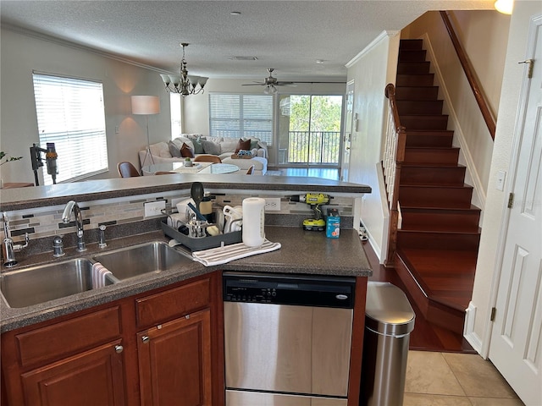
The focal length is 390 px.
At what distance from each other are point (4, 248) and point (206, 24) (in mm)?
2972

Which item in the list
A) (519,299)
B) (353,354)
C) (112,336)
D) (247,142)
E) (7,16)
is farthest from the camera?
(247,142)

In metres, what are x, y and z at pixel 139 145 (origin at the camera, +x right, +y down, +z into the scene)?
(-2.57, -1.13, 7.55)

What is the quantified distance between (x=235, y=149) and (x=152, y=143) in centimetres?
241

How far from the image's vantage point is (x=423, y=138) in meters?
4.67

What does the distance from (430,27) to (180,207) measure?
5.21 metres

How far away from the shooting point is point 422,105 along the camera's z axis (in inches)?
199

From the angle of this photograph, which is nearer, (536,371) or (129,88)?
(536,371)

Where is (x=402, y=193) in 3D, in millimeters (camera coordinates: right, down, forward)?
(1411, -104, 4152)

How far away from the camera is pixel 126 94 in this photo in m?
6.93

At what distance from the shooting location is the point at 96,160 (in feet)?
19.8

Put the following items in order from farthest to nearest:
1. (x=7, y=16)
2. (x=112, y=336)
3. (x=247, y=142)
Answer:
1. (x=247, y=142)
2. (x=7, y=16)
3. (x=112, y=336)

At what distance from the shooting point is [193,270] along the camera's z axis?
1.65 meters

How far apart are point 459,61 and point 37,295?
15.8 feet

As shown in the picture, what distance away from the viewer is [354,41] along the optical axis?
15.5 feet

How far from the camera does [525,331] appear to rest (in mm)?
2041

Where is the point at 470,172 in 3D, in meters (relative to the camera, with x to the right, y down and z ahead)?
(2.16, -0.33, 4.20)

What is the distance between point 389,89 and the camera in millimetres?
3973

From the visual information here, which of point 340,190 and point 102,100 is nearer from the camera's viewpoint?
point 340,190

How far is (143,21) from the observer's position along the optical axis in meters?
3.74

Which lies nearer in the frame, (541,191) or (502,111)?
(541,191)

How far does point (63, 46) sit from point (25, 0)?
212 centimetres

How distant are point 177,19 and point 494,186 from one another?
3059 millimetres
